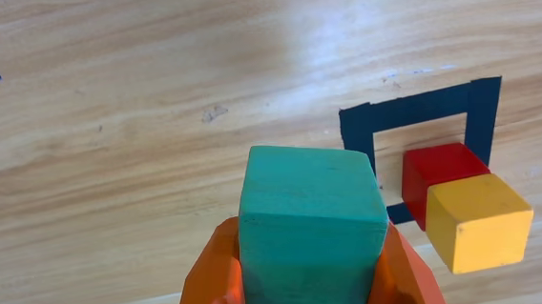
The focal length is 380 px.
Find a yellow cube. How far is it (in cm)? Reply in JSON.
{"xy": [477, 218], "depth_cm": 19.3}
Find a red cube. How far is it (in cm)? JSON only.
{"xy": [428, 166], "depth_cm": 23.8}
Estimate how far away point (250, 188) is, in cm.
11.1
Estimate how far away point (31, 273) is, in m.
0.294
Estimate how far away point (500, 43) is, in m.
0.219
